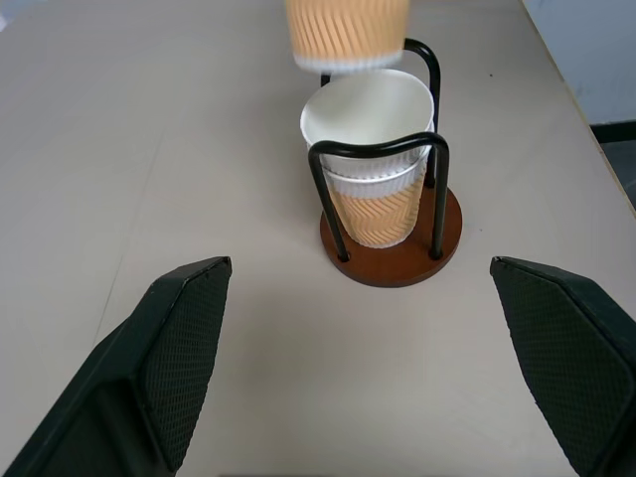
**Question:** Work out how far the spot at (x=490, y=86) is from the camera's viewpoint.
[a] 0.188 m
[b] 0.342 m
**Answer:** [b] 0.342 m

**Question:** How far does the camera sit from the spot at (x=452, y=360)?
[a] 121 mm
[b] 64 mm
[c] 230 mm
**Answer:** [c] 230 mm

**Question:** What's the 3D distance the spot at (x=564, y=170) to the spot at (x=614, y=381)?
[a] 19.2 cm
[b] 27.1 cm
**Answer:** [b] 27.1 cm

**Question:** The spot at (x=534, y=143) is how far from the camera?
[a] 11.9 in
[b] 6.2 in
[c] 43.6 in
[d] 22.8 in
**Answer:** [a] 11.9 in

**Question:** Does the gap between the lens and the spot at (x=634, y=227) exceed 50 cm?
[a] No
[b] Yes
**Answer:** [a] No

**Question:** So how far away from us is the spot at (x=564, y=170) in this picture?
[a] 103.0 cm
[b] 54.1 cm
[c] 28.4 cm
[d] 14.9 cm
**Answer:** [c] 28.4 cm

